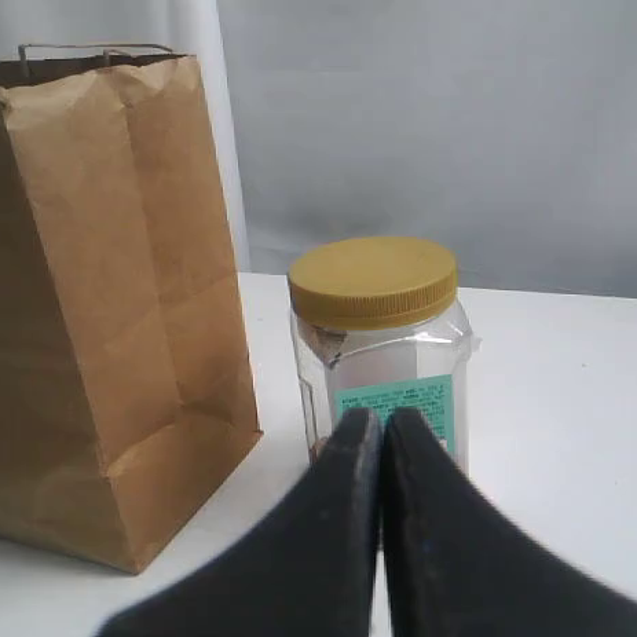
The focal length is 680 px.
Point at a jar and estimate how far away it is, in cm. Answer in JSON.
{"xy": [376, 337], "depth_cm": 34.3}
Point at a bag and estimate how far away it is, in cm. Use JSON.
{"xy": [77, 289], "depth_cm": 33.3}
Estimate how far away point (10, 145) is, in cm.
29.4
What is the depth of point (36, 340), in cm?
33.9
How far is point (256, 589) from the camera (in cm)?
6.2
